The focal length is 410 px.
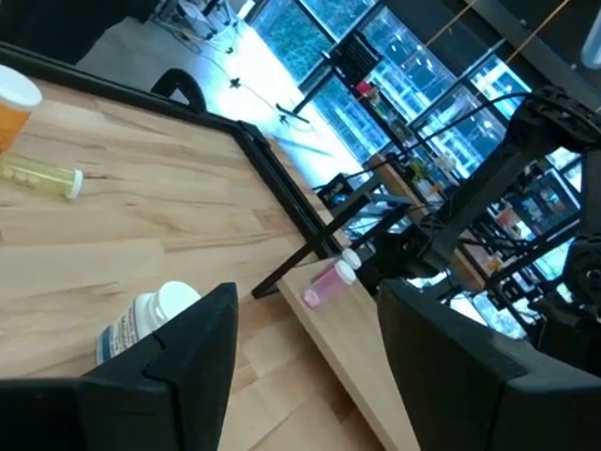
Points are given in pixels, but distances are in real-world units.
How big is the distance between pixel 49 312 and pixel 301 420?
10.02 inches

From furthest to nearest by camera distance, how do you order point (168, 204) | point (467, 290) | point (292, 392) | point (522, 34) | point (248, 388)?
point (522, 34), point (467, 290), point (168, 204), point (292, 392), point (248, 388)

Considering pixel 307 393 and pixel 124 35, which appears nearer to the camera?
pixel 307 393

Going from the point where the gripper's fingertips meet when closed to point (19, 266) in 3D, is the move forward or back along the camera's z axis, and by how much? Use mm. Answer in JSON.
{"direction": "forward", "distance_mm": 171}

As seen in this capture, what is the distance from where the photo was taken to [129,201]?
0.419 metres

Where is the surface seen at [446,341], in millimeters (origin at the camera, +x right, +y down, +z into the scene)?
(26, 21, 73)

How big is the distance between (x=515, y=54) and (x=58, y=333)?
14.030 feet

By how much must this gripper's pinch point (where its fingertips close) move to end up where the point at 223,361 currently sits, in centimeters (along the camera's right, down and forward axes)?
(-1.8, 0.9, -2.5)

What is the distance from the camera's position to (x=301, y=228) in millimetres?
700

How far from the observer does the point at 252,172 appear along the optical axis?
718 mm

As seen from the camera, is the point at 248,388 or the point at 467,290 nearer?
the point at 248,388

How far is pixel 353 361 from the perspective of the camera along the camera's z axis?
17.99 inches

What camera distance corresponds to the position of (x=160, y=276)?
0.383 m

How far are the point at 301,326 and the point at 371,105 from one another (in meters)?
3.705

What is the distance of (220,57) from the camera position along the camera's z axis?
158.07 inches

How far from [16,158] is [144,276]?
0.148 meters

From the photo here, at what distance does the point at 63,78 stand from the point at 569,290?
617mm

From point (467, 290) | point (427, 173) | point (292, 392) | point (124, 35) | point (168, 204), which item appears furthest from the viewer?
point (124, 35)

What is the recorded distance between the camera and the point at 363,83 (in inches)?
154.70

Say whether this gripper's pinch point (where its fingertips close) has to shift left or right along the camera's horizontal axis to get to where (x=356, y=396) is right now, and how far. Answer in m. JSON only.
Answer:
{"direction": "right", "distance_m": 0.056}

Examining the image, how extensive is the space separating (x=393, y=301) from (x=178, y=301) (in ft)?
0.646

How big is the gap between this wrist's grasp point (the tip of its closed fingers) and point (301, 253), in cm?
33.6

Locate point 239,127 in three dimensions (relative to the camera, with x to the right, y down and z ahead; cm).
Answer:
(-11.6, -18.6, 76.4)

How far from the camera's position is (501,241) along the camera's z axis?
2.313 metres

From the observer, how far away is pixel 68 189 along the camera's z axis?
346mm

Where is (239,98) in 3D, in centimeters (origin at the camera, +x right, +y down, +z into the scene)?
(-54.8, -113.8, 361.4)

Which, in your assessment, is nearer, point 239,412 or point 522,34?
point 239,412
